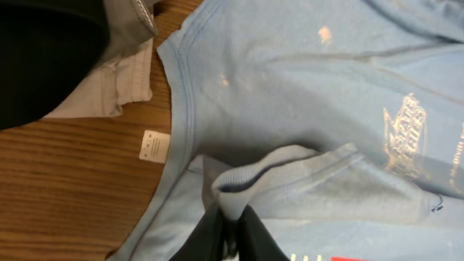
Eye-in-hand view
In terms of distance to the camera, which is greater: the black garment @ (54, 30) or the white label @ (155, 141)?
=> The white label.
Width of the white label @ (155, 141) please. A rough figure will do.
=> 0.02 m.
